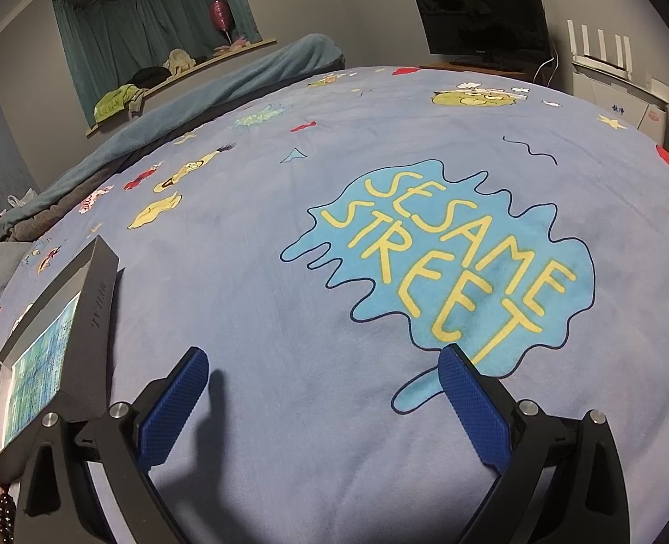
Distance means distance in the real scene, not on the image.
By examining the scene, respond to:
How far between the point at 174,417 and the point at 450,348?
0.315 ft

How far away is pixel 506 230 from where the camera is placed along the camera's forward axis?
13.0cm

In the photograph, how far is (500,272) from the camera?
0.379 feet

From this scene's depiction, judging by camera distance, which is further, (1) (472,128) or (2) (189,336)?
(1) (472,128)

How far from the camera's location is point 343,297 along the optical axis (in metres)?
0.129

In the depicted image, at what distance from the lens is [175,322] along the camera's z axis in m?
0.147

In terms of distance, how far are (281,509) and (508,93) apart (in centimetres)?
48.2

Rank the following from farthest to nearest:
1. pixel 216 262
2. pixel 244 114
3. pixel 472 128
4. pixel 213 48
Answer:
pixel 213 48, pixel 244 114, pixel 472 128, pixel 216 262

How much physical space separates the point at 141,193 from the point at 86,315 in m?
0.397

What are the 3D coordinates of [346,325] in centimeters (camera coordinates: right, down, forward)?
(0.5, 2.3, 11.9)

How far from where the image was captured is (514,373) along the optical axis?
84 millimetres

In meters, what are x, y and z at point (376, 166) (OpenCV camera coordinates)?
(0.033, -0.081, 0.206)

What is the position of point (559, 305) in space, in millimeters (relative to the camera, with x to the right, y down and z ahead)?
(98, 15, 95)

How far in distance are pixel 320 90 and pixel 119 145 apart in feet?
2.630

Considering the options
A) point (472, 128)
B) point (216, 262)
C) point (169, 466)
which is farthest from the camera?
point (472, 128)

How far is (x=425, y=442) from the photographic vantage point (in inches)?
3.05

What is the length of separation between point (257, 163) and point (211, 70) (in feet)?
6.647

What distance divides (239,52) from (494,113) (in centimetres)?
216.2

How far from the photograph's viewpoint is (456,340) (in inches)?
4.00

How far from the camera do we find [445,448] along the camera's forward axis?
7.4 cm

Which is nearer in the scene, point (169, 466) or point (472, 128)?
point (169, 466)

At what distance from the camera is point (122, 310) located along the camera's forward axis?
6.85 inches

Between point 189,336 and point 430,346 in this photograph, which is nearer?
point 430,346
